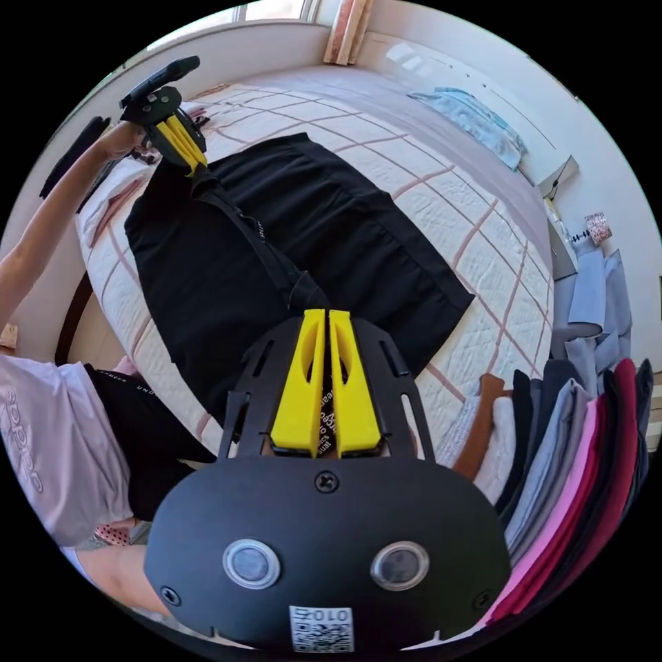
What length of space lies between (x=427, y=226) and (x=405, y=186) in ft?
0.425

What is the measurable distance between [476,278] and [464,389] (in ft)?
0.811

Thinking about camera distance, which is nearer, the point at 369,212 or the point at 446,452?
the point at 446,452

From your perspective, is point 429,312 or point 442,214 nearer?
point 429,312

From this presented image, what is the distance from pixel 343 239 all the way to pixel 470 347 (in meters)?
0.312

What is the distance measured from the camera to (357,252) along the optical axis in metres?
0.293

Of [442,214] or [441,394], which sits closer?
[441,394]

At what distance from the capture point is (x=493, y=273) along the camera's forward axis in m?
0.365

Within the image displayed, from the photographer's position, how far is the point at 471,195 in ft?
1.348

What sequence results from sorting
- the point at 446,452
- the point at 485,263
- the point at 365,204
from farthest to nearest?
the point at 485,263 → the point at 365,204 → the point at 446,452

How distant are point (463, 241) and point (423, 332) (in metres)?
0.281

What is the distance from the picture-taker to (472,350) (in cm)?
32.3

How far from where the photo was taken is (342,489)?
0.144ft

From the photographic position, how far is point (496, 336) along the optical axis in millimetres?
337

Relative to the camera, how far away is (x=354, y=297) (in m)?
0.282

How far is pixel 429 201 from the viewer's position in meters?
0.370

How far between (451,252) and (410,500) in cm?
45.6

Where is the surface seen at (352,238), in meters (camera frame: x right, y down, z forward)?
(0.033, -0.163, 0.294)

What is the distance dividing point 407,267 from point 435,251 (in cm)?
9.5

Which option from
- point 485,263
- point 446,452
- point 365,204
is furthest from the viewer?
point 485,263

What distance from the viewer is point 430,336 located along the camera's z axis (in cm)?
29.7

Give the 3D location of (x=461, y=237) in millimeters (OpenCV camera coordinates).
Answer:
(311, -241, 366)

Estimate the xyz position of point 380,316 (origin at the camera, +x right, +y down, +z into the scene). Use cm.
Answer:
(7.2, -3.2, 28.5)
